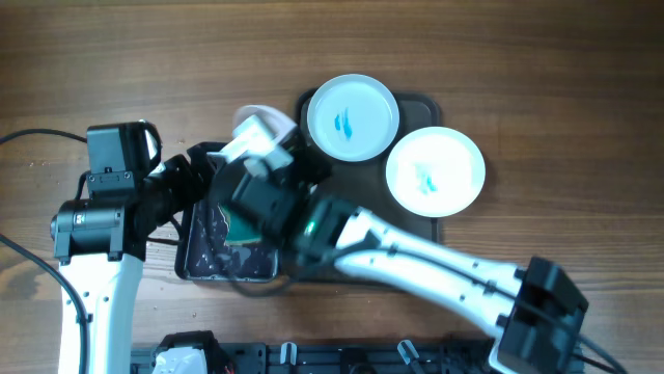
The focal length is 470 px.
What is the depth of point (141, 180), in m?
0.576
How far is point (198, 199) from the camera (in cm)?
63.2
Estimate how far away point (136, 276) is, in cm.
47.3
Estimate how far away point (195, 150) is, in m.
0.647
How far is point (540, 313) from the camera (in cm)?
46.2
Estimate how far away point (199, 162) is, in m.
0.643
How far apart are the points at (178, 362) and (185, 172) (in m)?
0.254
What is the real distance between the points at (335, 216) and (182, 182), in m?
0.241
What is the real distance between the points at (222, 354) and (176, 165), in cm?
31.6
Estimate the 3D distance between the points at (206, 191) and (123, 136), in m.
0.154
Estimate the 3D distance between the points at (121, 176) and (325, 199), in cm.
21.9
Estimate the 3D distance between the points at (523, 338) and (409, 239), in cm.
13.5
